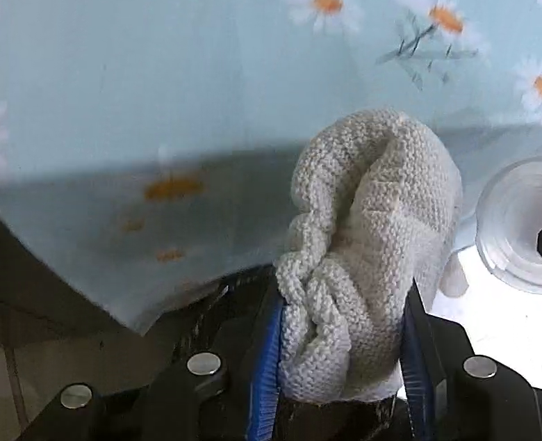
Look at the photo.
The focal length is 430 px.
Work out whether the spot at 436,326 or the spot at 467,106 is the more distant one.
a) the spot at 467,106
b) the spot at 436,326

a)

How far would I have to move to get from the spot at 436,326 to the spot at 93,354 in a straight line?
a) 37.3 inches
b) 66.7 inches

a)

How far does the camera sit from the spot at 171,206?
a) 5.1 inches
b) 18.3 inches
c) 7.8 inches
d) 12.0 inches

c)

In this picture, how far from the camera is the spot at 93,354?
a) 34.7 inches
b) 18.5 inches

a)

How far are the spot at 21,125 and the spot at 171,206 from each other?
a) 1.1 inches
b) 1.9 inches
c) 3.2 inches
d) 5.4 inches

c)

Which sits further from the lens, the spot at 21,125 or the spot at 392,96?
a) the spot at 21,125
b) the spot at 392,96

b)

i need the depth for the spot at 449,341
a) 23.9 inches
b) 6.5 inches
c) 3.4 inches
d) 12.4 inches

c)

